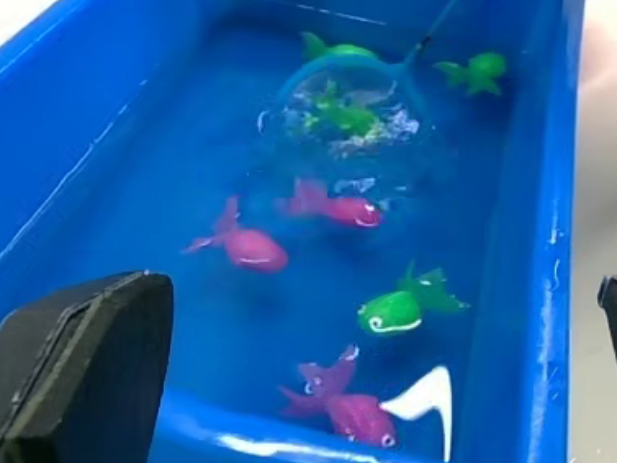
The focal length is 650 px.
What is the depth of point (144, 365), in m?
0.083
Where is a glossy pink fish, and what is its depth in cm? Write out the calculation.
Location: (347, 210)
Edge pixels: (293, 195), (380, 211)
Span in pixels = √((380 - 293)² + (211 - 195)²) = 88 px
Real span ≈ 3.5 cm
Distance = focal length · real span / span in pixels = 650 · 3.5 / 88 = 25.9 cm
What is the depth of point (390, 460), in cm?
13.8
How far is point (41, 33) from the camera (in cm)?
21.4
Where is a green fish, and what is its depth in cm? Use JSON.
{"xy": [395, 313], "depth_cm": 21.5}
